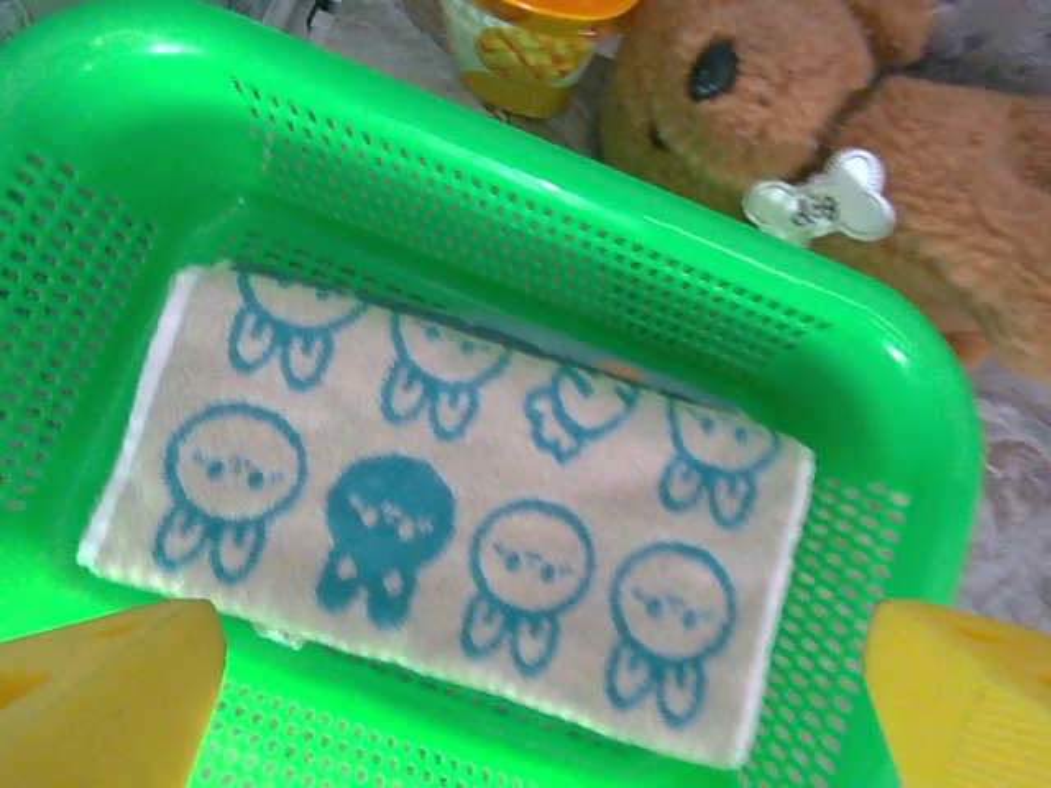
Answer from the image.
[request] need width of the towel
Answer in inches.
[reply] 5.1
[request] Compute the norm of the vector from the towel at (381,483) to the green tray at (176,135). Answer in inches.
[reply] 6.1
[request] How long do you think the towel is in inches?
[reply] 10.0
[request] How far does the towel lie from the point of view of this shot in inches?
[reply] 9.9
